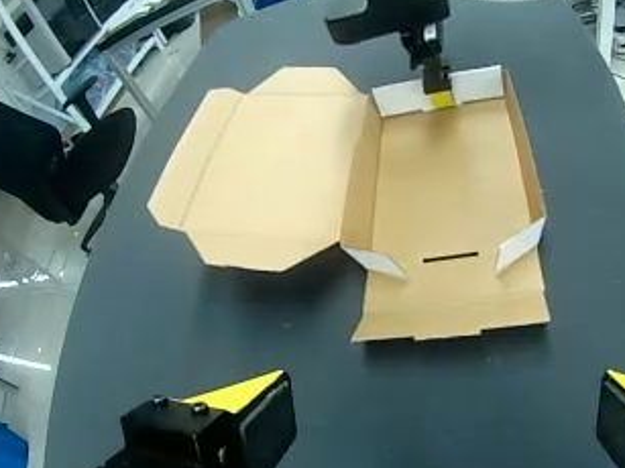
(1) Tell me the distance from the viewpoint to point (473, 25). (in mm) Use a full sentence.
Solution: The distance from the camera to point (473, 25) comes out to 514 millimeters.
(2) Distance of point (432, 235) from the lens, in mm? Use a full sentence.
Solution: The distance from the camera to point (432, 235) comes out to 350 millimeters.
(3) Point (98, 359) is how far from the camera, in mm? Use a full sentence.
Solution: Looking through the camera, point (98, 359) is about 463 millimeters away.
